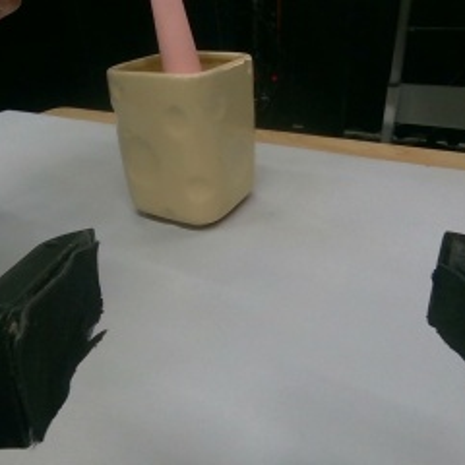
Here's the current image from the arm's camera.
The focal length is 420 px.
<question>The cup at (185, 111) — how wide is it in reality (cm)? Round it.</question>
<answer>I'd estimate 10 cm.</answer>
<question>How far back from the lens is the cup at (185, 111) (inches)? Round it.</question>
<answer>The camera is 10 in from the cup at (185, 111).</answer>
